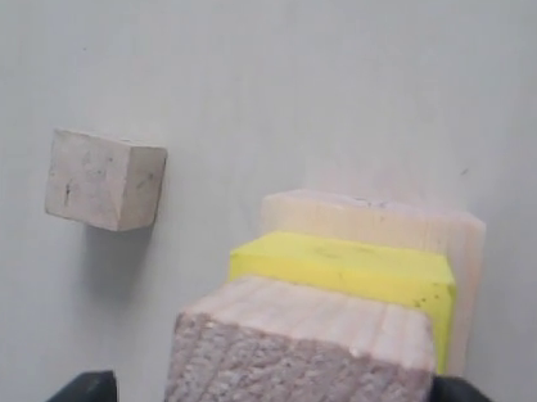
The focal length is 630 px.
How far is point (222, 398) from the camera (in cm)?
12.2
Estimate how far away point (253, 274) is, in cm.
16.8
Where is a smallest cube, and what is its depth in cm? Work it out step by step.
Position in the image: (104, 180)
Opposite edges: (47, 172), (161, 193)
Apparent size = √((161 − 47)² + (193 − 172)²) = 116 px
Actual size ≈ 5.5 cm
Distance = focal length × actual size ÷ apparent size = 630 × 5.5 ÷ 116 = 29.9 cm
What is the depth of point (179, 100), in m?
0.31
